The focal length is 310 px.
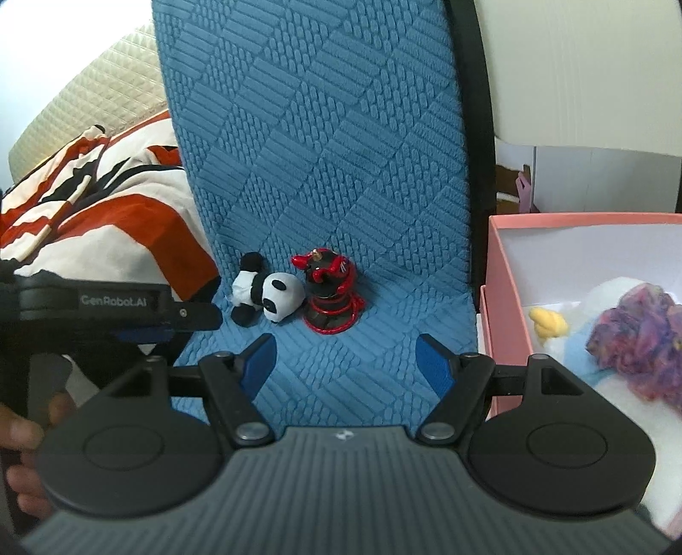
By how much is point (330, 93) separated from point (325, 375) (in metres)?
0.269

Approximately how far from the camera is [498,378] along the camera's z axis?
8.3cm

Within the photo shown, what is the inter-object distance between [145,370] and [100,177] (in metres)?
0.781

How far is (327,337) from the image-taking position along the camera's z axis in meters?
0.333

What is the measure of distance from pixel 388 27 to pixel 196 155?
25.9 centimetres

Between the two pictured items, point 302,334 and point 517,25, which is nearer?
point 517,25

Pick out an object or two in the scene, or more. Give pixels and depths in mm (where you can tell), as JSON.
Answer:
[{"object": "open pink cardboard box", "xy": [503, 273], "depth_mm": 208}, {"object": "purple frilly ribbon", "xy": [614, 325]}]

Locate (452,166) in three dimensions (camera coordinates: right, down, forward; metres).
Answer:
(0.099, -0.088, 0.266)

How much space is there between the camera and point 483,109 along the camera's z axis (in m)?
0.226

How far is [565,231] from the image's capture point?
0.793 ft

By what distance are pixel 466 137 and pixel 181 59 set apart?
324 millimetres

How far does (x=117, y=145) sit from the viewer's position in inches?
23.81

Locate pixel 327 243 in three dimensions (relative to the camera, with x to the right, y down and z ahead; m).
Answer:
(-0.019, -0.022, 0.359)

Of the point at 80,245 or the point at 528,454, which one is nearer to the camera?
the point at 528,454

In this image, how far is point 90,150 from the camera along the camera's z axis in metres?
0.651

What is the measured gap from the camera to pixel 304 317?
0.358 m

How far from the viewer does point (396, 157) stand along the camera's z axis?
0.928 feet
